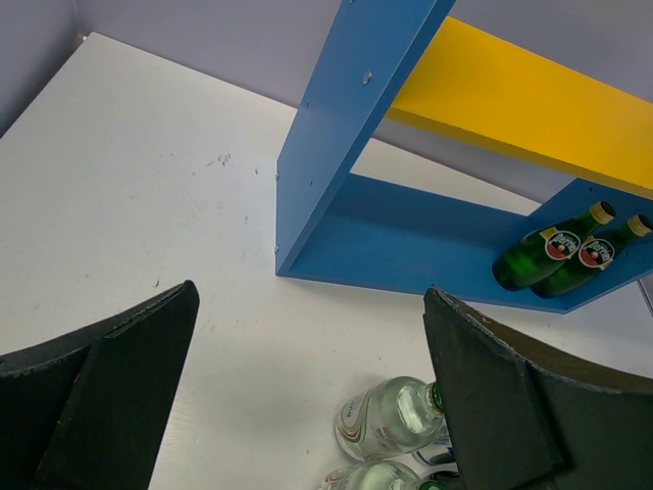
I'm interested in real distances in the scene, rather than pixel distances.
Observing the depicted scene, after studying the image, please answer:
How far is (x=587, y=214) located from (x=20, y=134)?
724mm

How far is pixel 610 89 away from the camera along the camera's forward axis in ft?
1.706

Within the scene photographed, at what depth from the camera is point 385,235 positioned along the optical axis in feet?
1.973

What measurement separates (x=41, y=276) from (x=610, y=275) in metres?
0.753

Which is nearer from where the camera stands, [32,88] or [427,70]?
[427,70]

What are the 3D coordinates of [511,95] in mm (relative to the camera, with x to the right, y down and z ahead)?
(185, -151, 392)

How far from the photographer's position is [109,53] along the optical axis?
600 millimetres

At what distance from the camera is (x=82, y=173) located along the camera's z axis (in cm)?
47.7

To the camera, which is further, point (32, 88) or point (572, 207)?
point (572, 207)

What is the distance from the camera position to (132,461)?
4.00 inches

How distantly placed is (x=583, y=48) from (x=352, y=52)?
45.3 centimetres

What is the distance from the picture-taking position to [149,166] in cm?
51.8

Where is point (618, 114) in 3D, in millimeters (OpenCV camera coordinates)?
(358, -162, 481)

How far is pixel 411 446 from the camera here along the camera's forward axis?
1.110 ft

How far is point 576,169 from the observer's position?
0.369m

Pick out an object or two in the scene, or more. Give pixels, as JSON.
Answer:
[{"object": "clear bottles", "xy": [393, 413]}]

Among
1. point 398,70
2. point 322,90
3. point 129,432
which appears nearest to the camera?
point 129,432

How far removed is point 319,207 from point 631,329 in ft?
2.236
